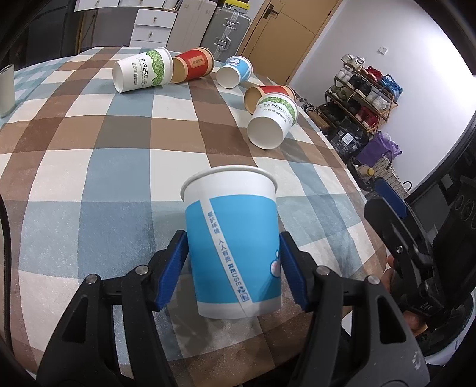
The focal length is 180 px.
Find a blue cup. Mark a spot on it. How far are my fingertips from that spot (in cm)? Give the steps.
Where the fingertips would meet: pixel (233, 234), depth ≈ 13.1 cm
Blue cup: pixel (230, 212), depth ≈ 9.7 cm
Ahead = object depth − fingertip depth = 9.7 − 13.1 = -3.4 cm
Right of the fingertips ≈ -0.1 cm
Down from the fingertips ≈ -2.1 cm
Straight-line distance = √(ahead² + right² + down²) = √((-3.4)² + (-0.1)² + (-2.1)²) = 4.0 cm
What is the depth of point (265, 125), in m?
0.234
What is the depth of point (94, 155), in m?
0.146
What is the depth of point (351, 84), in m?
1.287
